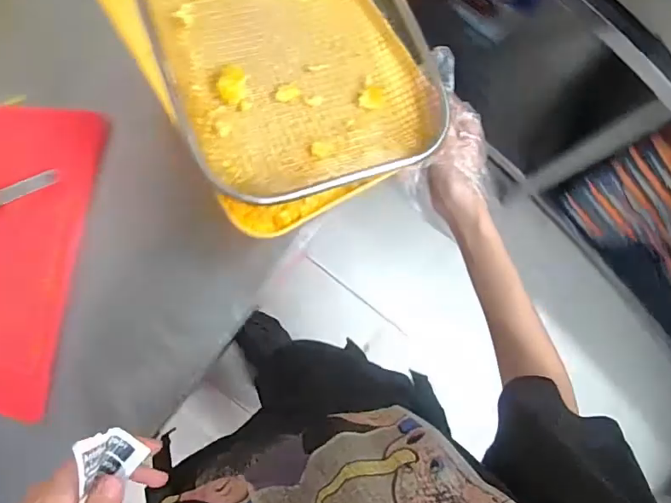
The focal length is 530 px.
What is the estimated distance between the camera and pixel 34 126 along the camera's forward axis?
0.518 m

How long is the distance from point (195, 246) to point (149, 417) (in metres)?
0.186

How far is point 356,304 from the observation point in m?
1.307

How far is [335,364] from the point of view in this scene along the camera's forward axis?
0.796 meters

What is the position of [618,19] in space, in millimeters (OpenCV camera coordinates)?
(447, -354, 663)

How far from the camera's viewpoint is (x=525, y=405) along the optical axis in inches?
14.47

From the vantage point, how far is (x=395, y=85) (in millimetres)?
466

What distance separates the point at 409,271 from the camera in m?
1.537

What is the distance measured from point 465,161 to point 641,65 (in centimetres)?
49.9

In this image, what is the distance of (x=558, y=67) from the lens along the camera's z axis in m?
1.231

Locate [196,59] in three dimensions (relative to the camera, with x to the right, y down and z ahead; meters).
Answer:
(-0.110, -0.163, 0.411)

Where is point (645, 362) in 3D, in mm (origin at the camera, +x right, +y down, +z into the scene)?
(969, 301, 1386)

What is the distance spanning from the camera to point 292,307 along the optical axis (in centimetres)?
127.1

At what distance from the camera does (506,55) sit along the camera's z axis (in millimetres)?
1268
